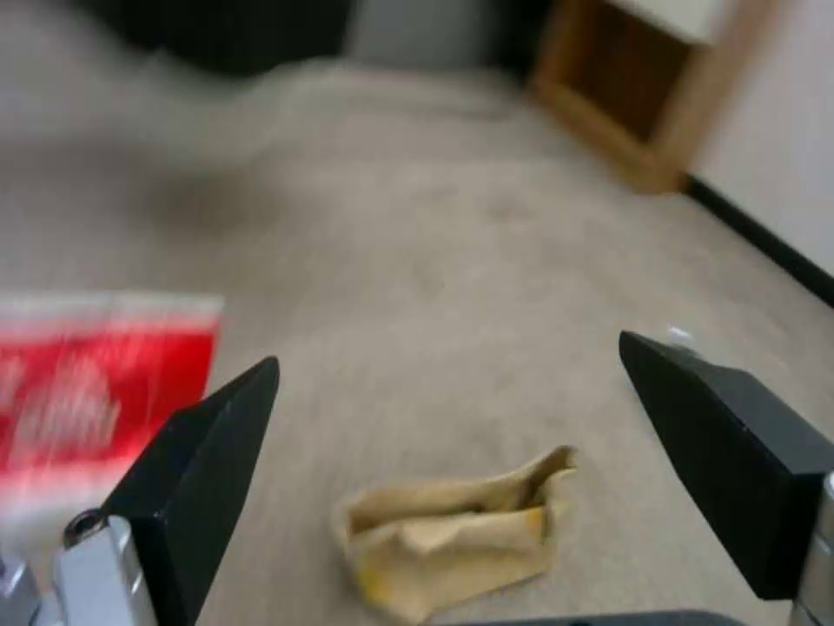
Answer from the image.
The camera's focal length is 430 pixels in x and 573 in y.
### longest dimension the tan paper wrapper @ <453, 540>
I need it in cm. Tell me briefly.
Looks like 16.0 cm.

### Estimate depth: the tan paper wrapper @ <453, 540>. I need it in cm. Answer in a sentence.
It's about 28.9 cm away.

